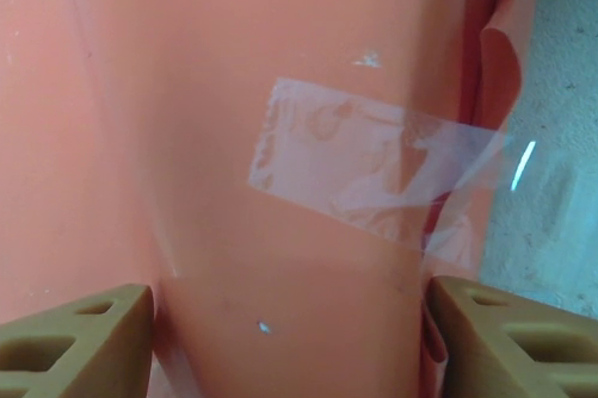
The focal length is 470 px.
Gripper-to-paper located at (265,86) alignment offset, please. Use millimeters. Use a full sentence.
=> To center the paper located at (265,86) on the tool axis, the gripper moves 4 mm to the left and 43 mm up.
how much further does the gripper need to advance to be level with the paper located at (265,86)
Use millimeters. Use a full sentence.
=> The approach-axis offset between the TCP and the paper located at (265,86) is 8 mm.
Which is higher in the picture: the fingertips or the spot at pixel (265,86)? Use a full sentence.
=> The spot at pixel (265,86) is higher in the picture.
